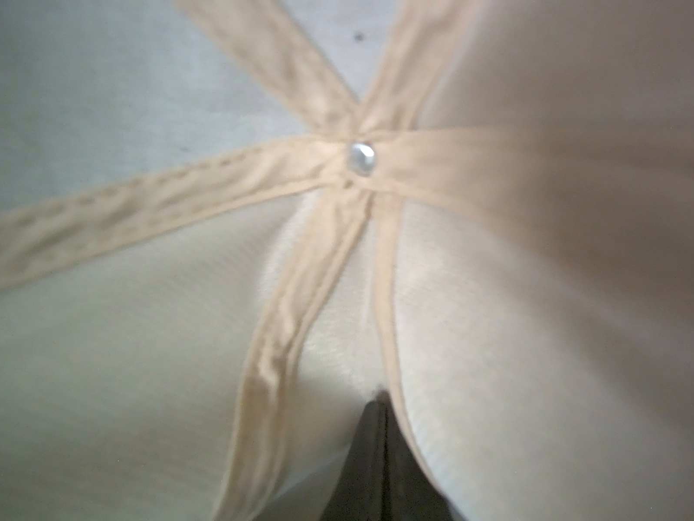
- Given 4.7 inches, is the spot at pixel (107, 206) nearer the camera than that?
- yes
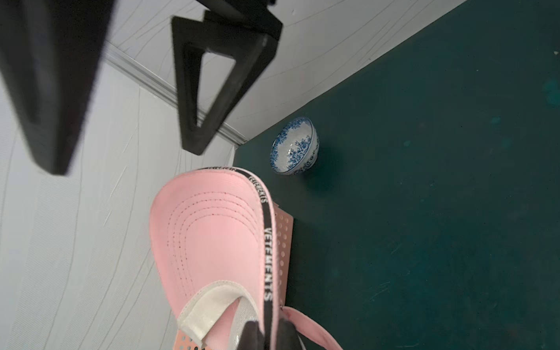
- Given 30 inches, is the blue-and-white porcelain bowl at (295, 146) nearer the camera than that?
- yes
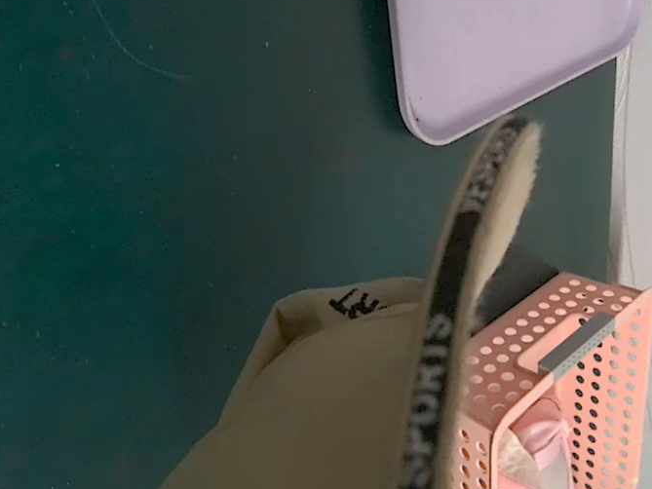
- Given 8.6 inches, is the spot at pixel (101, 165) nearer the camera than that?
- no
